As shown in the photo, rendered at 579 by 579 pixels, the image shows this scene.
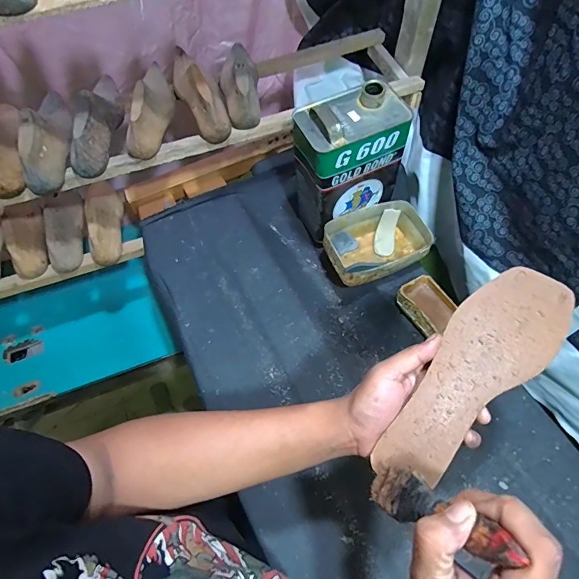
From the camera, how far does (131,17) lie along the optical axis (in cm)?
87.5

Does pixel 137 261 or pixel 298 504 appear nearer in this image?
pixel 298 504

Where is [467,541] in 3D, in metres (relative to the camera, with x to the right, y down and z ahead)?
(0.104, 0.147, 0.226)

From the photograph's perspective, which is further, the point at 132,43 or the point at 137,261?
the point at 137,261

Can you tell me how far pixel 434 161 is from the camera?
0.903 meters

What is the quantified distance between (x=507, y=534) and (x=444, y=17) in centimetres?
83.4

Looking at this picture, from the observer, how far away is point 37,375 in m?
0.939

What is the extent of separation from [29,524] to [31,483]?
0.036 metres

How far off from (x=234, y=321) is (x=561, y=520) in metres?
0.562

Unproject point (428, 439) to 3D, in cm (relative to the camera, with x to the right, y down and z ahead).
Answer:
(12.5, 13.5, 34.9)

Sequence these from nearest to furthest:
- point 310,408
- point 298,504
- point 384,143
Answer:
point 310,408 → point 298,504 → point 384,143

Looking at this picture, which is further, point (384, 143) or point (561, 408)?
point (561, 408)

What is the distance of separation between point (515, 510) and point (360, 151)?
50.4 centimetres

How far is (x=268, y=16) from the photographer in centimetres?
105.1

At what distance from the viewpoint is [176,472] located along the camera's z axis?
14.16 inches

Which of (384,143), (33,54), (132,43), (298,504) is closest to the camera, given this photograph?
(298,504)

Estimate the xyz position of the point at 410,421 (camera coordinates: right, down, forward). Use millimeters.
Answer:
(111, 121, 355)

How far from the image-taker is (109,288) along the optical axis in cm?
106.3

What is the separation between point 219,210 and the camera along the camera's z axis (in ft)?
2.707

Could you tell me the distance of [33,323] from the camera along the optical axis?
1026 mm

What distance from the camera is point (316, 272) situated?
77.4cm

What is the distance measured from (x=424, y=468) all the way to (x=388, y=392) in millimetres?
75

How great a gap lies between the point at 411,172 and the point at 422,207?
0.094 metres
